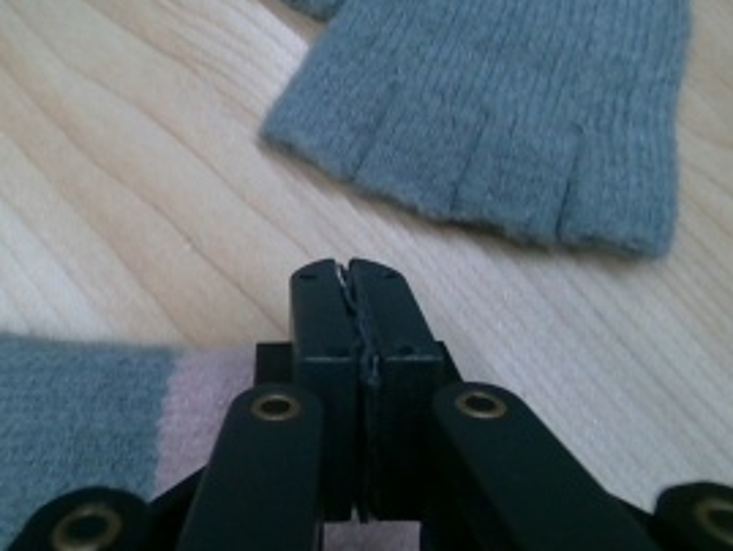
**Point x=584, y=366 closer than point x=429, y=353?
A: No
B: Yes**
A

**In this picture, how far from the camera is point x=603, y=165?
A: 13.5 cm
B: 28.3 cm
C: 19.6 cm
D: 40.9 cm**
A

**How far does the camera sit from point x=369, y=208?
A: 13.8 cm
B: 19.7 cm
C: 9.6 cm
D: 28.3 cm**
A

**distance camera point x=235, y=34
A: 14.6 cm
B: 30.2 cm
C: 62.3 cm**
A

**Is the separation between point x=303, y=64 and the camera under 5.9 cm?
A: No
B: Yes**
A

